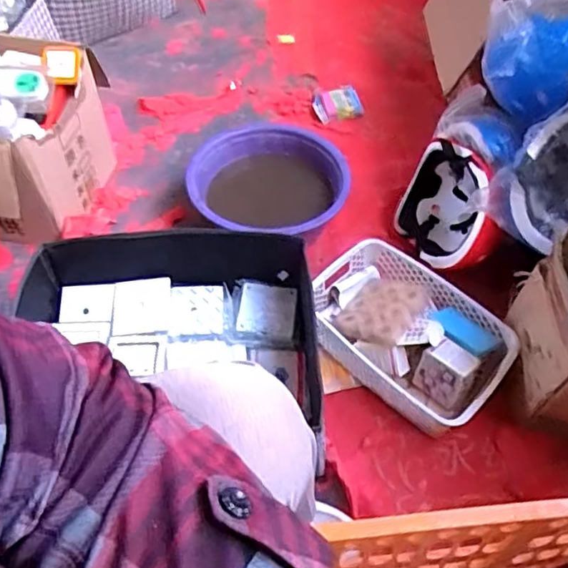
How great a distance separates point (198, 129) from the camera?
1.289 m

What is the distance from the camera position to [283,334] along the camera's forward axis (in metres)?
0.895

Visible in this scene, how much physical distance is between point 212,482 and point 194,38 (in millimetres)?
1486

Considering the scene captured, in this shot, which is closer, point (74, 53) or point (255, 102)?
point (74, 53)

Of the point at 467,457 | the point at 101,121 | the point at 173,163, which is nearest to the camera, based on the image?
the point at 467,457

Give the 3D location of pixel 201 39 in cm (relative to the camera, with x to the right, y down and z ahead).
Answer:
(-22.9, -67.6, 153.3)

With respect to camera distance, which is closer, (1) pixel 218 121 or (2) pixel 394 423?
(2) pixel 394 423

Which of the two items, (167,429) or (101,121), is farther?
(101,121)

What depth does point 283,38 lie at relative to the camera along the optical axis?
1.540m

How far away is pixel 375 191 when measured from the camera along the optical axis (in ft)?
3.858

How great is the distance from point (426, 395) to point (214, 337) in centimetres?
32.9

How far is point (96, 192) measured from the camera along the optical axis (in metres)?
1.140

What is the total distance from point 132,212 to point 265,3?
0.884m

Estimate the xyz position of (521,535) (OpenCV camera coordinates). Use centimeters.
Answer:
(21.4, 22.6, 53.1)

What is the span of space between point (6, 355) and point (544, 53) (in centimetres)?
83.9

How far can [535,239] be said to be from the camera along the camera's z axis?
856 mm

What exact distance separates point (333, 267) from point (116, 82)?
819 mm

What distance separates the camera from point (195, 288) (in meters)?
0.916

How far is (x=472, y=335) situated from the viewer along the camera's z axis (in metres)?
0.884

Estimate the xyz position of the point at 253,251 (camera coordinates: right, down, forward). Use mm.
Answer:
(-45, -48, 834)

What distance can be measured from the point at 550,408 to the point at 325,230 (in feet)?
1.596

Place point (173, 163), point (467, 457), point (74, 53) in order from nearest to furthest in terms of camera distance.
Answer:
1. point (467, 457)
2. point (74, 53)
3. point (173, 163)

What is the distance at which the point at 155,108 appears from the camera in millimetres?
1310
